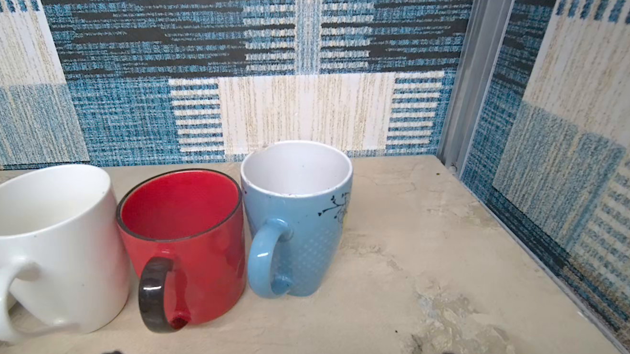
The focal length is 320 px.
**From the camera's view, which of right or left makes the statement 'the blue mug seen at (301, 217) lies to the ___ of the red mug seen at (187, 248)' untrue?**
left

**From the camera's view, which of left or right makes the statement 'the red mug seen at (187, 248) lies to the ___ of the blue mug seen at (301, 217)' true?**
left

